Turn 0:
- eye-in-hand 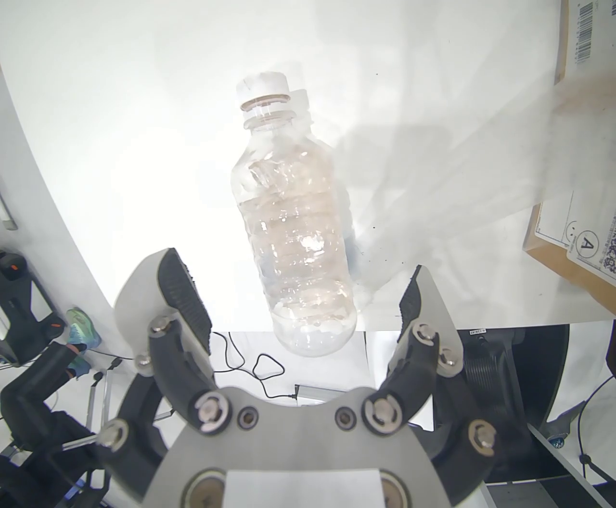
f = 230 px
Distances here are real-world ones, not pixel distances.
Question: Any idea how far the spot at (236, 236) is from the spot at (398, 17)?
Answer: Best guess: 19.0 cm.

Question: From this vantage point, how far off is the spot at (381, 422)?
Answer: Approximately 6.1 cm.

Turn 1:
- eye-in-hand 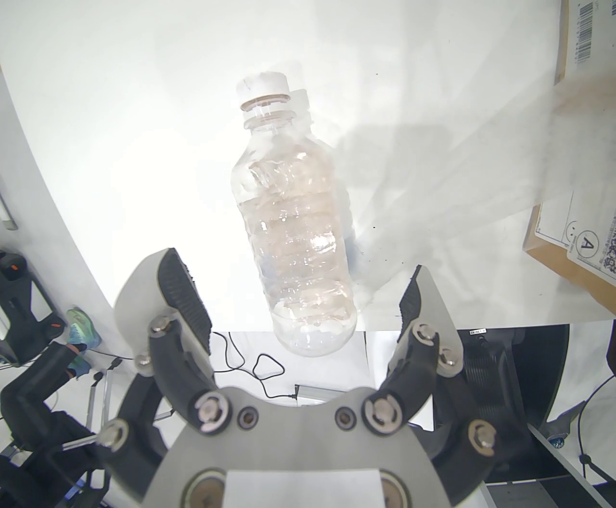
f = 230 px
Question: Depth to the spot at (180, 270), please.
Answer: The depth is 10.7 cm.

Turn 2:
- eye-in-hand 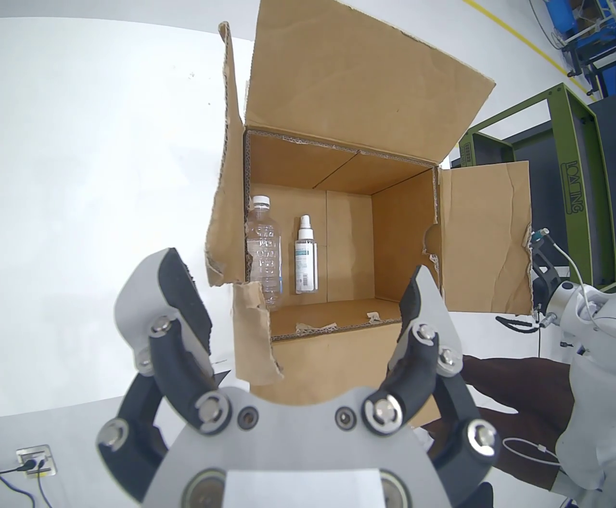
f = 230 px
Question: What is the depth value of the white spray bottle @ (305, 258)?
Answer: That's 40.2 cm.

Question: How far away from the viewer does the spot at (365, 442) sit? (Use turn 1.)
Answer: 5.4 cm, roughly.

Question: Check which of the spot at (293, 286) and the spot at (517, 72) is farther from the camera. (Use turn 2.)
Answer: That would be the spot at (517, 72).

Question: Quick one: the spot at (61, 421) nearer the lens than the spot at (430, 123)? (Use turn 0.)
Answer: No

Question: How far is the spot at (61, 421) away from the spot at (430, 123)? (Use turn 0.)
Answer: Roughly 175.1 cm.

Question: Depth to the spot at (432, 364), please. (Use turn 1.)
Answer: Close to 7.5 cm.

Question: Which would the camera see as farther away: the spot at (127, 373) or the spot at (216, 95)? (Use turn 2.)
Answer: It's the spot at (216, 95).

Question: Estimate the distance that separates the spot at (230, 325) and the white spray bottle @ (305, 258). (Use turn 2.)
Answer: 17.3 cm or so.

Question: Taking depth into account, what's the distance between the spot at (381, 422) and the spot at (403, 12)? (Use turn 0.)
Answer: About 20.5 cm apart.

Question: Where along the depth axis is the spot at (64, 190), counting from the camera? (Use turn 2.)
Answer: Estimated at 30.4 cm.

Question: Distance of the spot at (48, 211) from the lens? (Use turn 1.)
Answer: The depth is 101.8 cm.

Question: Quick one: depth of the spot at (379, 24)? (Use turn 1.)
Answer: 12.9 cm, roughly.

